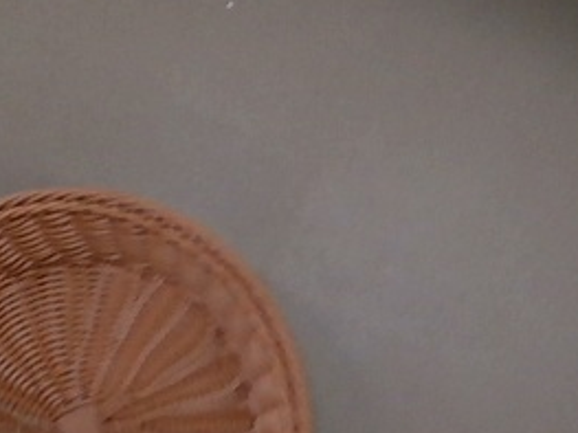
Between the basket at column 73, row 431 and point column 124, row 110, the distance is 21 cm.
A string stretched from point column 126, row 86 to point column 71, row 267 would measure 13 cm.
The distance separating point column 297, row 273 and point column 9, row 64 is roughly 24 cm.
The camera is separated from the basket at column 73, row 431 by 53 cm.
Along the camera's viewing axis, point column 9, row 64 is 58 cm out.
